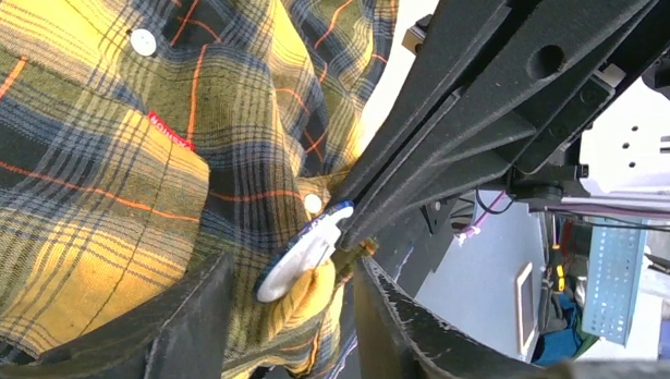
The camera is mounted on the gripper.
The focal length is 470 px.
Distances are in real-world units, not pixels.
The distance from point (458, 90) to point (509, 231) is 674 mm.
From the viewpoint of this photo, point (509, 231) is 767 mm away.
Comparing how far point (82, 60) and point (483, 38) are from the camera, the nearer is point (483, 38).
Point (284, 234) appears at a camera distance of 187 mm.
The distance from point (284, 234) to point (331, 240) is 41 mm.
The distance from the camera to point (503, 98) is 137 mm.
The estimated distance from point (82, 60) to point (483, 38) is 161 mm.
